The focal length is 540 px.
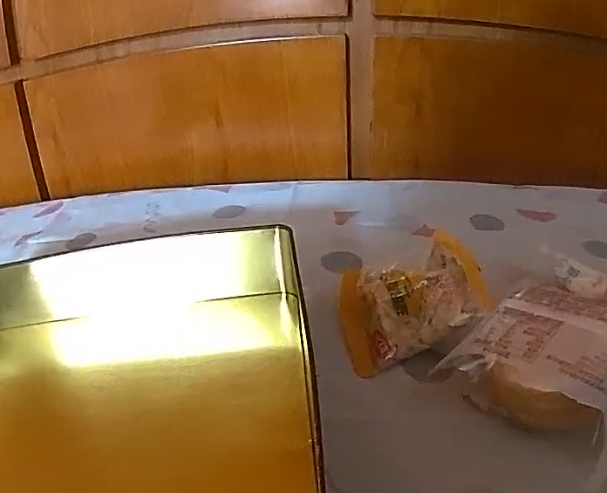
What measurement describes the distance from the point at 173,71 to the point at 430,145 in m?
0.279

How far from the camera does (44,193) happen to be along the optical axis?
24.02 inches

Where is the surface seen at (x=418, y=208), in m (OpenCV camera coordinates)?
(0.101, -0.035, 0.470)

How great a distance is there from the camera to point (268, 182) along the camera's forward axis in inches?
23.07

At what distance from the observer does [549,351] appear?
224 millimetres

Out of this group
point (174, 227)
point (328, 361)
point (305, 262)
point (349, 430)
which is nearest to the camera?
point (349, 430)

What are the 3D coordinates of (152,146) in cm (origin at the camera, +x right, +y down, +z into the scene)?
(-16.8, -11.5, 57.4)

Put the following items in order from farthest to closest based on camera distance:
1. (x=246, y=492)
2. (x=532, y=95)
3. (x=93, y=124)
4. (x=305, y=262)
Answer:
(x=93, y=124) > (x=532, y=95) > (x=305, y=262) > (x=246, y=492)

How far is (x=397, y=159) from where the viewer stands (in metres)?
0.561

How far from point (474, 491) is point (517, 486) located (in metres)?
0.022

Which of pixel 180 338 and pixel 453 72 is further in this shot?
pixel 453 72

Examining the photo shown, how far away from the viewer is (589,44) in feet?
1.541

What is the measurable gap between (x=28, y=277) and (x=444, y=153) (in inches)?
16.32

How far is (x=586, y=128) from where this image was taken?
0.514 meters

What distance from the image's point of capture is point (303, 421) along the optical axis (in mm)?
261

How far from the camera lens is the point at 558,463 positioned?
0.737 feet

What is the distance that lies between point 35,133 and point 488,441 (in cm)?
57.8

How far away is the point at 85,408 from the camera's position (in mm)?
282

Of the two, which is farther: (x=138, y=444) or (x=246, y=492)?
(x=138, y=444)

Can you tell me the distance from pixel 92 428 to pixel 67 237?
251 mm

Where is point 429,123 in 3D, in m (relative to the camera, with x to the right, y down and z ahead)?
(0.126, -0.131, 0.538)

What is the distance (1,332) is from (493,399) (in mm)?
340

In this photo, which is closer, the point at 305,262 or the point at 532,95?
the point at 305,262
